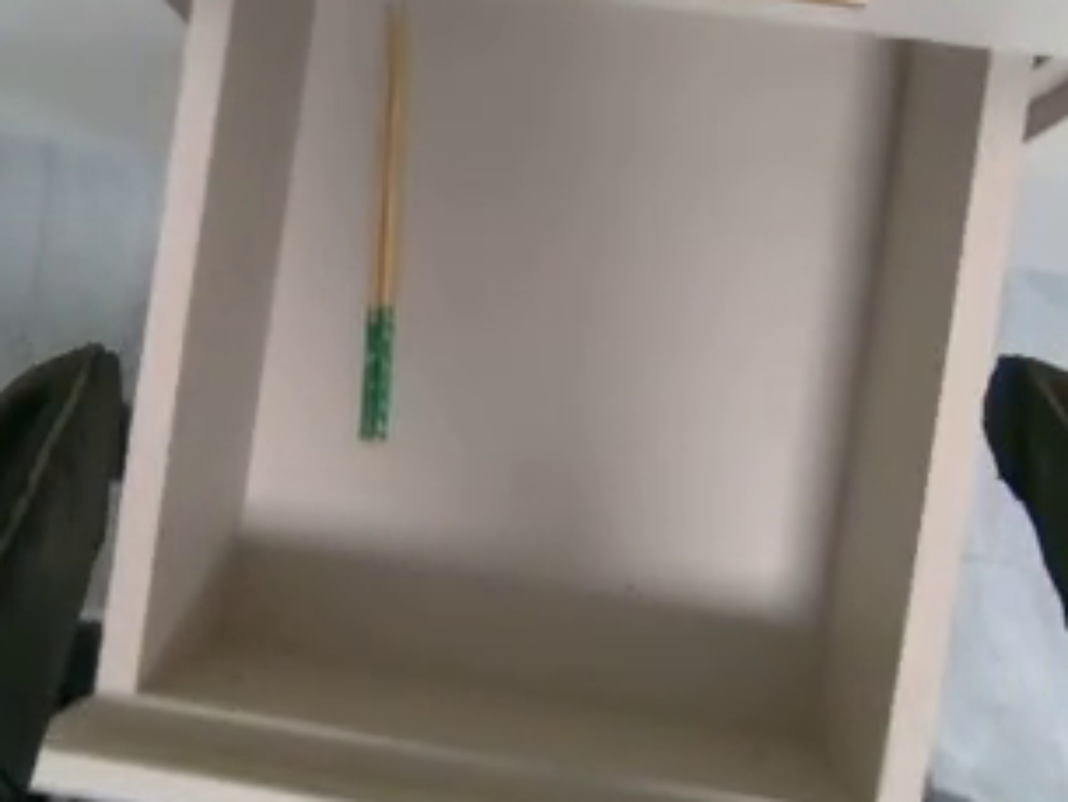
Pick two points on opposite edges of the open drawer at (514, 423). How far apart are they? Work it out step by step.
Real size: about 35.1 cm
Endpoints: (140, 361), (965, 498)
Size in pixels = sqrt((965 - 140)^2 + (498 - 361)^2) = 836 px
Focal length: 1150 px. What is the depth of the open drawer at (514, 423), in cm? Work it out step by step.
Distance from the camera = focal length * real size / size in pixels = 1150 * 35.1 / 836 = 48.3 cm
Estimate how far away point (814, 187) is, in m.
0.59
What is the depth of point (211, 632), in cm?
61.4
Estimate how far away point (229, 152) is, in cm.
51.1
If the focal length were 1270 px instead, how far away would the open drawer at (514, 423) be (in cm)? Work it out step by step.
Distance from the camera = focal length * real size / size in pixels = 1270 * 35.1 / 836 = 53.3 cm
